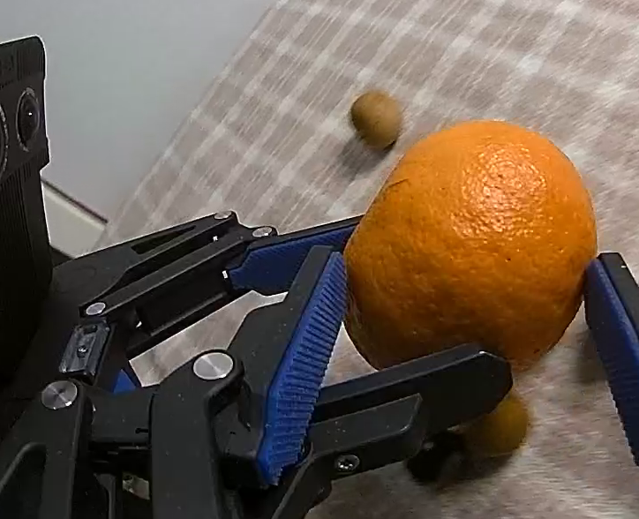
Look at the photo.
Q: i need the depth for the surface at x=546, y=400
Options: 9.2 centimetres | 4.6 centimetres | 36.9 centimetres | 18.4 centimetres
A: 18.4 centimetres
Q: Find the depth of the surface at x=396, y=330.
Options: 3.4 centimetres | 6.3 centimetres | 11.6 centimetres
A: 11.6 centimetres
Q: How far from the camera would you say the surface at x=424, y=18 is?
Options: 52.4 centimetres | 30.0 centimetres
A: 30.0 centimetres
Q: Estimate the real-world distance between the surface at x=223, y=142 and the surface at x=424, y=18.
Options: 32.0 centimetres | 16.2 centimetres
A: 16.2 centimetres
